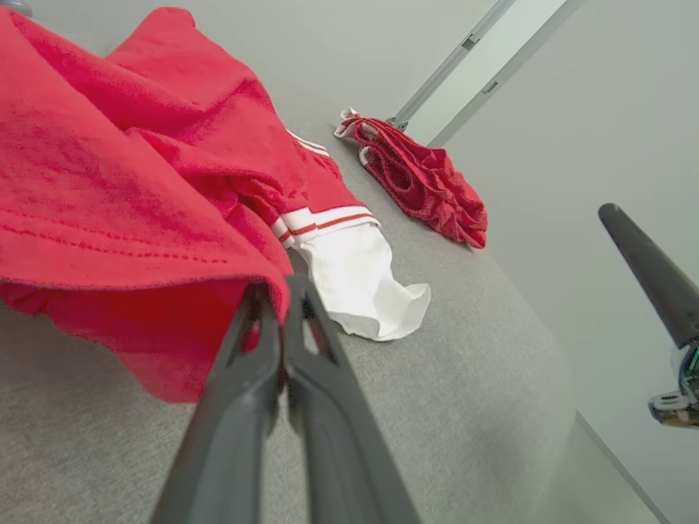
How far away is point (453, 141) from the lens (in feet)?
4.014

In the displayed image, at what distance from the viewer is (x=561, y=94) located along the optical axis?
109.5 cm

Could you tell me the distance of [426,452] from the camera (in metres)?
0.297

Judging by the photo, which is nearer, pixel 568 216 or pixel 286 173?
pixel 286 173

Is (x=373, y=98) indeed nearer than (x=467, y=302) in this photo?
No

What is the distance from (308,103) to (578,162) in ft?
2.526

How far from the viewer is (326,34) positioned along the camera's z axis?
91.2cm

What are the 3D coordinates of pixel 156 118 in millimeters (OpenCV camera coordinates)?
(-95, -71, 233)

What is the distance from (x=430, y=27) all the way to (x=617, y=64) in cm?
38.3

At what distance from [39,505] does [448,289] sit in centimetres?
35.6

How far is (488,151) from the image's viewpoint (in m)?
1.195

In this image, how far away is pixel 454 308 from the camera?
434 mm

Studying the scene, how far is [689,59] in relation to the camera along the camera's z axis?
97.5cm

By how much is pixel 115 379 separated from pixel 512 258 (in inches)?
45.52

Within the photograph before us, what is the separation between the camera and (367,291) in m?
0.322

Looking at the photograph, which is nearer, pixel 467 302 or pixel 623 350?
pixel 467 302

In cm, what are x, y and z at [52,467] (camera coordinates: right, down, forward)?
(-9.4, 6.6, 15.3)
